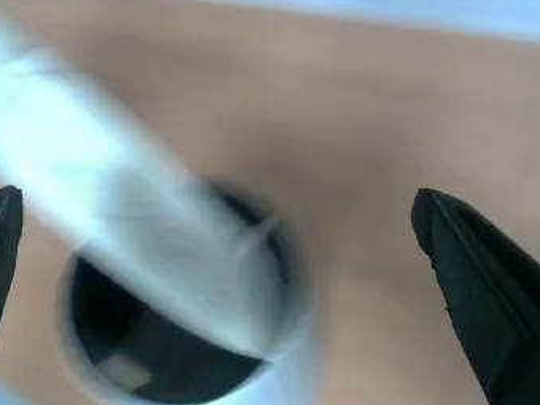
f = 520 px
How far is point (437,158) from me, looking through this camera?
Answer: 546 mm.
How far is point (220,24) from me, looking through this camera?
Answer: 709 mm.
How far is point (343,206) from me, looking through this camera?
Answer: 531 mm.
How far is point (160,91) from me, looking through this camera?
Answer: 658 mm.
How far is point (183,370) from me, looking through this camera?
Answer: 278 mm.
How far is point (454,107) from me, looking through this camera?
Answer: 575 mm.
